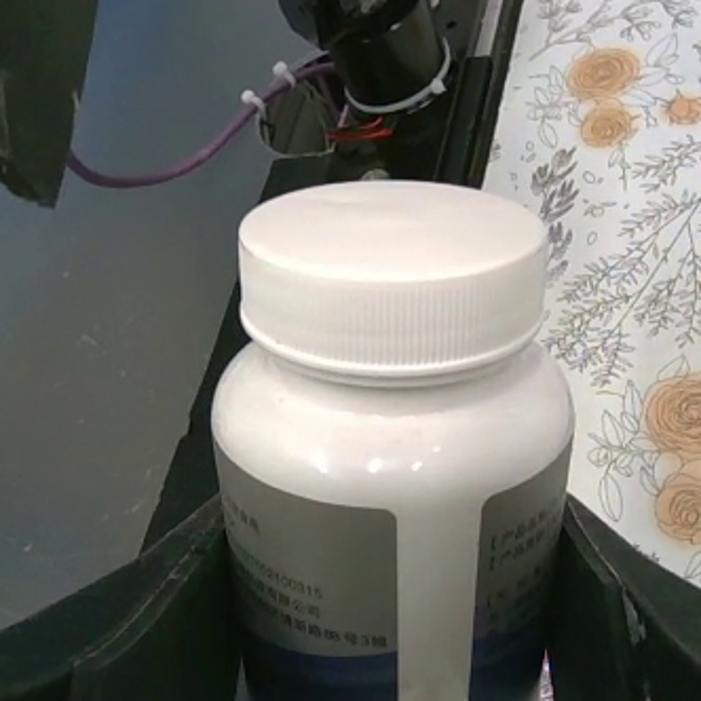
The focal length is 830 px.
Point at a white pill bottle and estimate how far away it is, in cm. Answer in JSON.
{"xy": [393, 414], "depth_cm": 9.7}
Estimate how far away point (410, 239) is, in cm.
9.8
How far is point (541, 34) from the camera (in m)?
0.481
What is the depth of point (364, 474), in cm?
9.7
